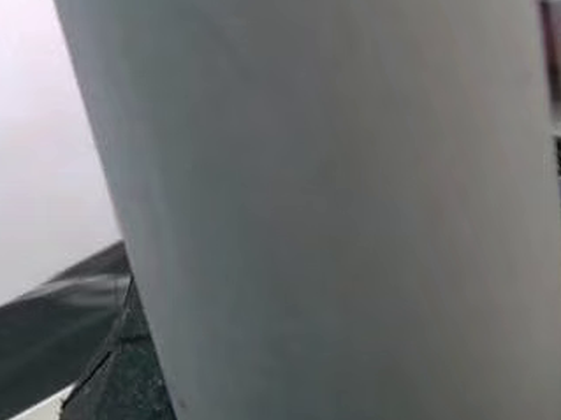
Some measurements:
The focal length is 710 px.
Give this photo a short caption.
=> Close-up of a plain grey surface
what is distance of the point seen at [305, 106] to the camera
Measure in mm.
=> 52 mm
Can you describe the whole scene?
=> A smooth, plain grey surface fills most of the view, very close to the camera and out of focus. To its left there is a pale area at the top, with dark shapes below it. A thin strip of darker background shows at the upper right edge.
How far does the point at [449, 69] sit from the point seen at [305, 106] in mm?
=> 12 mm
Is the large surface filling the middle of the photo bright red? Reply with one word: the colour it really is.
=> Grey
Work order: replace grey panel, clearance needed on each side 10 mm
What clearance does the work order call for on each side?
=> 10 mm
